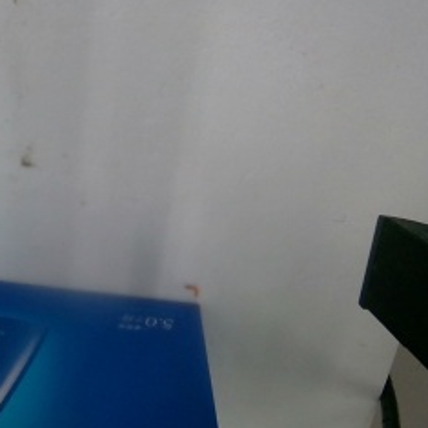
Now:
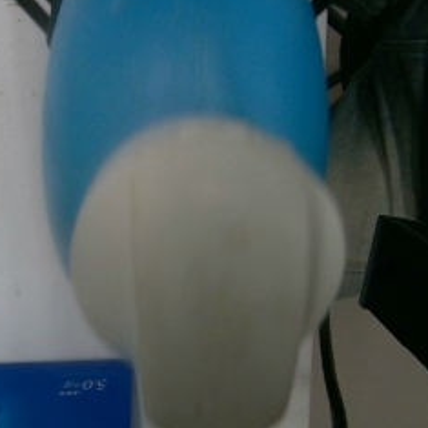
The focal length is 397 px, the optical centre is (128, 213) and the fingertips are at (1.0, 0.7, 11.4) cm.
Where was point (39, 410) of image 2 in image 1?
[96, 339]
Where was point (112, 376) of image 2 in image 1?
[179, 318]
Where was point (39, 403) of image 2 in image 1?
[95, 332]
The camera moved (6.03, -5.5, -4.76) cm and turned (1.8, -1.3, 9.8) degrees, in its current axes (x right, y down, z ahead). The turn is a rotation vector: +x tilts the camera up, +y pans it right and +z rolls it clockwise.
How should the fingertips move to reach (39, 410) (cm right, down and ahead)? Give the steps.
Same point in image 1: (96, 339)
Lens distortion: small
Corrected for the turn = (96, 339) rotated by (-1.8, 1.3, -9.8) degrees = (128, 356)
Disparity in x = 128 − 39 = 89 px
Pixels from centre = 128 − 128 = 0 px
Depth = (focal length × move right − pixels from centre × move ahead) / disparity = (397 × 6.03 − 0 × (-4.76)) / 89 = (2393.91 − 0) / 89 = 2393.91 / 89 = 26.9 cm
Right of the camera ≈ -6.1 cm
Down from the camera ≈ 13.5 cm
From the fingertips = (right, down, depth) − fingertips = (-6.1, 13.5, 26.9) − (1.0, 0.7, 11.4) = (-7.1, 12.8, 15.5) cm
Between the fingers? no
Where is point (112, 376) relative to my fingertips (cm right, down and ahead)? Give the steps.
Same point in image 1: (179, 318)
Lens distortion: small
Corrected for the turn = (179, 318) rotated by (-1.8, 1.3, -9.8) degrees = (207, 321)
Disparity in x = 207 − 112 = 95 px
Pixels from centre = 207 − 128 = 79 px
Depth = (focal length × move right − pixels from centre × move ahead) / disparity = (397 × 6.03 − 79 × (-4.76)) / 95 = (2393.91 − (-376.04)) / 95 = 2769.95 / 95 = 29.2 cm
Right of the camera = (x − centre x) × depth / focal length = (112 − 128) × 29.2 / 397 = -1.2 cm
Down from the camera = (y − centre y) × depth / focal length = (376 − 213) × 29.2 / 397 = 12.0 cm
From the fingertips = (right, down, depth) − fingertips = (-1.2, 12.0, 29.2) − (1.0, 0.7, 11.4) = (-2.2, 11.3, 17.8) cm
Between the fingers? no
